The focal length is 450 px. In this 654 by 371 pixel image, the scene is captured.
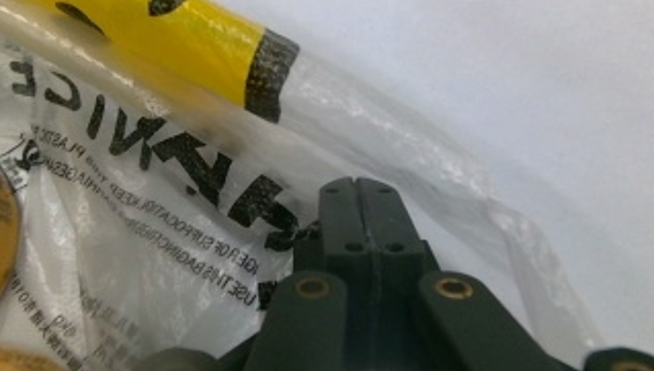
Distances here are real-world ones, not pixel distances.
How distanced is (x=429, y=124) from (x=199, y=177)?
0.064 meters

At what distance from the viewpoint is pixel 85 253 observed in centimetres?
9.7

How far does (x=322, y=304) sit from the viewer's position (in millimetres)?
68

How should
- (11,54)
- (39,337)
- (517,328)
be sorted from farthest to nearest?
(11,54) → (39,337) → (517,328)

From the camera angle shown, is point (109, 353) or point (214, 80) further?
point (214, 80)

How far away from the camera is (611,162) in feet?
0.381

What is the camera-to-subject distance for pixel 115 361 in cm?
8.8

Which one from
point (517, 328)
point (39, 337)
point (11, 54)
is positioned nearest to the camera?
point (517, 328)

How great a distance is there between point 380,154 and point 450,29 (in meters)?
0.052

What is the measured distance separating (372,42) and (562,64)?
0.180 feet

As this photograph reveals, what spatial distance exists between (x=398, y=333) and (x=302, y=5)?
0.353 feet

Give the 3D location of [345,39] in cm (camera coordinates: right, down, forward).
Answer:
(0.6, -4.4, 13.6)

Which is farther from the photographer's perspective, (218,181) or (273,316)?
(218,181)

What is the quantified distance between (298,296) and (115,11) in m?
0.097

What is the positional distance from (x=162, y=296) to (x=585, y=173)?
0.107 metres

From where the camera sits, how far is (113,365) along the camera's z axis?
88mm

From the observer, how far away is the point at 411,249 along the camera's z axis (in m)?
0.080

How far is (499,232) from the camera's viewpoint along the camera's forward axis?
0.100 m

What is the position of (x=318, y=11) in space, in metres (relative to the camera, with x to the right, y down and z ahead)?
(-0.003, -0.055, 0.141)

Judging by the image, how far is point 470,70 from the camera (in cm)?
12.9

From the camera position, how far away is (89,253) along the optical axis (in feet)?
0.320

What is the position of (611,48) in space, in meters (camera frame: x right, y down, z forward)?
(0.082, -0.040, 0.130)
